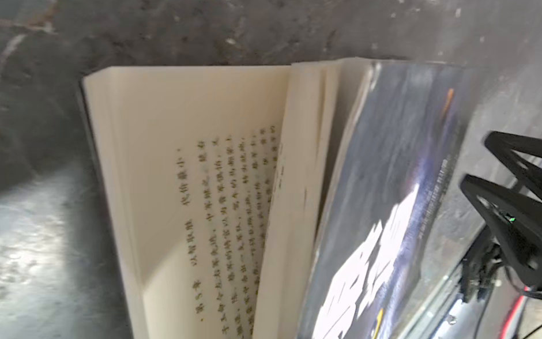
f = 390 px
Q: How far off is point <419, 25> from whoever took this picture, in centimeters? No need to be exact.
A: Estimated at 23 centimeters.
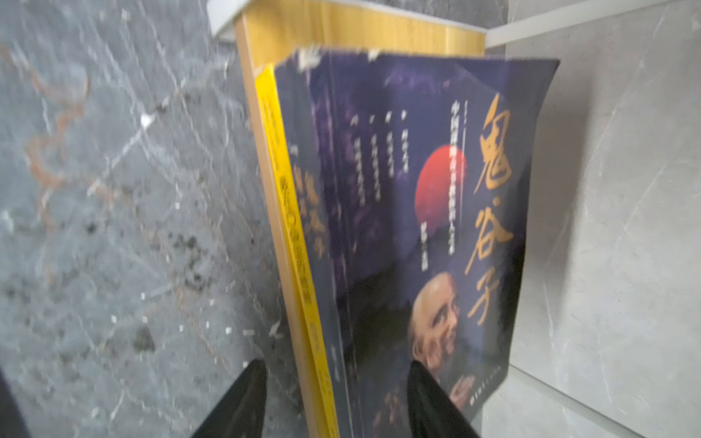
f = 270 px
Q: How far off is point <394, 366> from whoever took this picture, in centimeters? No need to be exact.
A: Estimated at 13 centimeters.
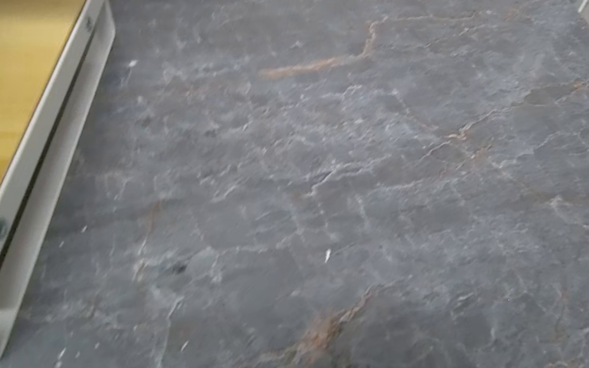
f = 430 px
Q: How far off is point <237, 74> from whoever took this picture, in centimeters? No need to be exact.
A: Estimated at 30 centimeters.
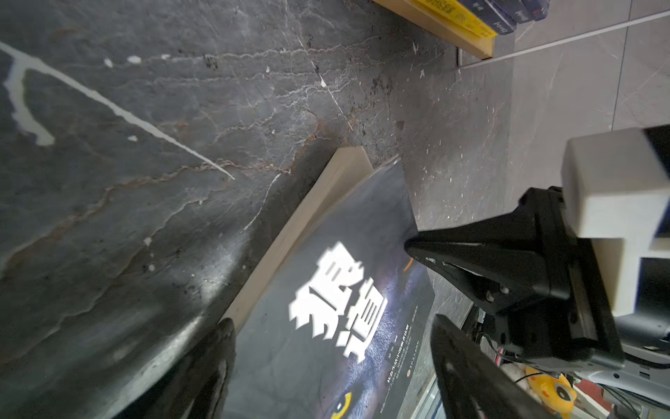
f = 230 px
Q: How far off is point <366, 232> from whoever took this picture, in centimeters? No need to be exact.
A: Estimated at 15 centimeters.
